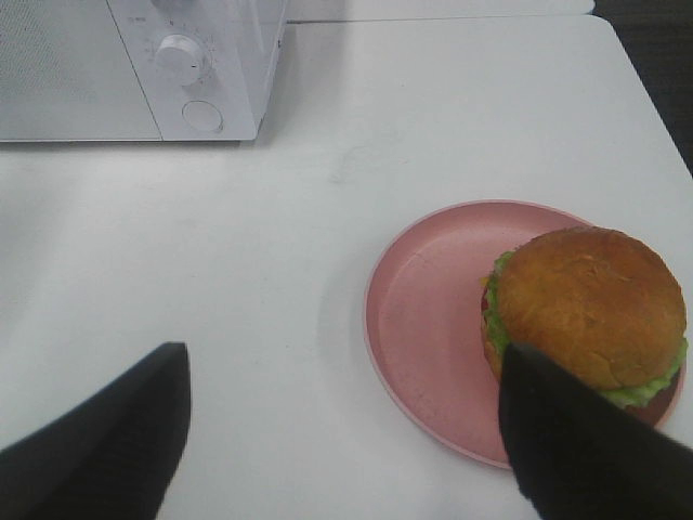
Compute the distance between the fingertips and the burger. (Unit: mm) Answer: Estimated at 218 millimeters.
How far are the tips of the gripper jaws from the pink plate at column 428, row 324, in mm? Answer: Estimated at 284 millimeters.
